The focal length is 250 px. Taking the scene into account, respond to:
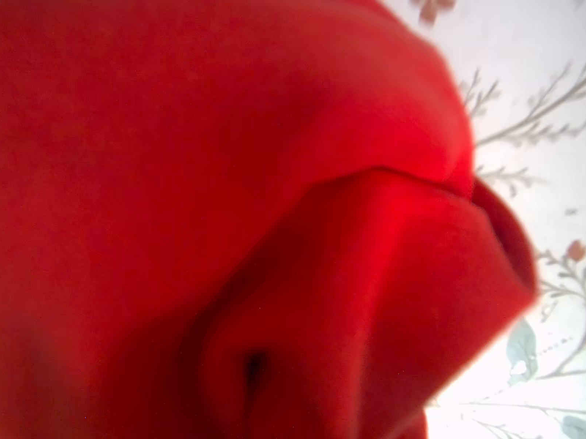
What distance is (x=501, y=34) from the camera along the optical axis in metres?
0.096

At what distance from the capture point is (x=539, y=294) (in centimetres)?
10.5

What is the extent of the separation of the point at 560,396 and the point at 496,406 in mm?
23

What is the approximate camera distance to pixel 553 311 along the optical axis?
10.5 cm

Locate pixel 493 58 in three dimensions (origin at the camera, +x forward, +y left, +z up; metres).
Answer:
(0.098, -0.075, 0.057)

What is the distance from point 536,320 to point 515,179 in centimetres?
5.5

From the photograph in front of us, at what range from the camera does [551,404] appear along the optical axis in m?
0.110

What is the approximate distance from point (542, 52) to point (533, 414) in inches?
5.33

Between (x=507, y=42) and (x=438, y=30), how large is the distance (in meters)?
0.024

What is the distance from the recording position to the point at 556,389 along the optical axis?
0.109 metres

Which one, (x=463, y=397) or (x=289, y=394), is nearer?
(x=289, y=394)

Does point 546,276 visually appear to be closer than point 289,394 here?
No

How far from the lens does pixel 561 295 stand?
0.341 feet

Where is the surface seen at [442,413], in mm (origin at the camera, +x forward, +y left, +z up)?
(120, -69, -85)

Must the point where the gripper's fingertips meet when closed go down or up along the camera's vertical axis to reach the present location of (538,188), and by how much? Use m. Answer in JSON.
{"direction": "up", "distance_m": 0.062}

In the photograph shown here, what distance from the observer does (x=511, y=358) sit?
0.111 m

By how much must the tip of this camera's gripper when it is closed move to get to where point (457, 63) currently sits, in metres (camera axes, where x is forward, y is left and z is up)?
(0.006, -0.071, 0.108)

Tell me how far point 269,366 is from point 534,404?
0.131 m

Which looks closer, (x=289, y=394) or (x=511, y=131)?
(x=289, y=394)

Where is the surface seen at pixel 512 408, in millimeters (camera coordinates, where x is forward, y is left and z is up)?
(113, -95, -77)

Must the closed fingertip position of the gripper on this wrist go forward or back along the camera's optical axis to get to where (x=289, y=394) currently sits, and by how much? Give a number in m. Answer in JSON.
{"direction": "back", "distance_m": 0.044}

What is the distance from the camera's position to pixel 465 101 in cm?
10.2

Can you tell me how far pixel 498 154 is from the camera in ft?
0.334

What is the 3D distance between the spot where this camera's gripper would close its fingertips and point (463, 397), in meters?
0.091

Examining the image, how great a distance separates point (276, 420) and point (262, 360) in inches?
0.45
